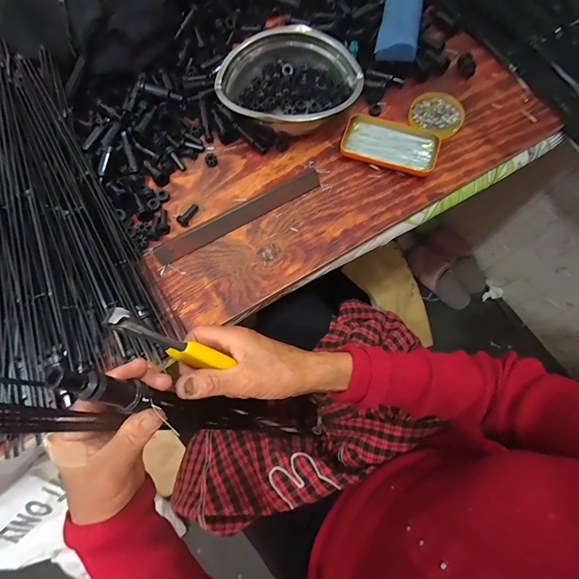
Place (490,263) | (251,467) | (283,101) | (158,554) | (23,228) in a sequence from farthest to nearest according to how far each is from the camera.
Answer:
1. (490,263)
2. (283,101)
3. (251,467)
4. (23,228)
5. (158,554)

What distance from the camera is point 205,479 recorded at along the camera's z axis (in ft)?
1.63

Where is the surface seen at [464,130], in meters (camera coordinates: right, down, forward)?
(0.285, -0.259, 0.536)

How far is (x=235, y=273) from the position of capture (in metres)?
0.47

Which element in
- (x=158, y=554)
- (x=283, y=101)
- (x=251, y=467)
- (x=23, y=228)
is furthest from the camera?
(x=283, y=101)

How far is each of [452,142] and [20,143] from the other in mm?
644

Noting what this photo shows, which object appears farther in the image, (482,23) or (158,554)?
(482,23)

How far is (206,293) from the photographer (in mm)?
463

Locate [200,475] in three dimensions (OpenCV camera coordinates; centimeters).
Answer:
(-13.9, 29.3, 51.8)

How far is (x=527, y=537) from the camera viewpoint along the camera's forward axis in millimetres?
189

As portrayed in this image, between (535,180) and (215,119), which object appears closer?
(215,119)

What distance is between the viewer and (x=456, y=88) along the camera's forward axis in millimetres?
589

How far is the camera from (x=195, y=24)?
23.03 inches

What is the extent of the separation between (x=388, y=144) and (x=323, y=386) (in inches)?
16.07

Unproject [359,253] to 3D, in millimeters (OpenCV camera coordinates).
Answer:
(108, -56, 508)

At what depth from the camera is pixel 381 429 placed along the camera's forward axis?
0.46 m

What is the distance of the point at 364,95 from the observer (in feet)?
1.82

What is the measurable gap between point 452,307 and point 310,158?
0.97 metres

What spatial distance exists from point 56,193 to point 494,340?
1355 mm

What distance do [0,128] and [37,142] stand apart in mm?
55

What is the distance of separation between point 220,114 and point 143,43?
0.502 ft

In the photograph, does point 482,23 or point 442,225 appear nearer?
point 482,23

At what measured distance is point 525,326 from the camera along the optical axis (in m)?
1.22
